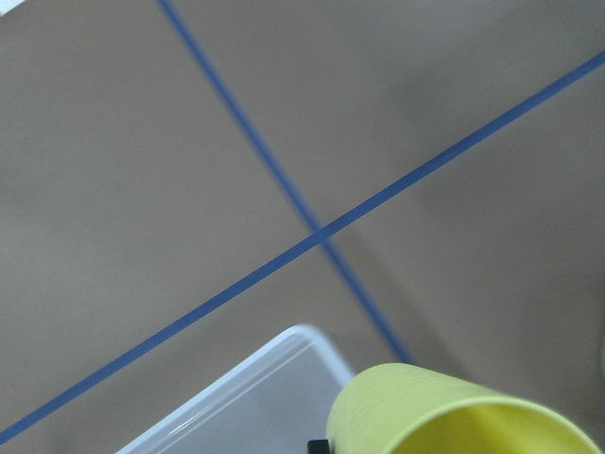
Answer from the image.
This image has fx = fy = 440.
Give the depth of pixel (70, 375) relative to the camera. about 40.3 centimetres
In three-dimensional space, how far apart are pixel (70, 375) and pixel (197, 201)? about 19.6 centimetres
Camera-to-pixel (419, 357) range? about 36.5 centimetres
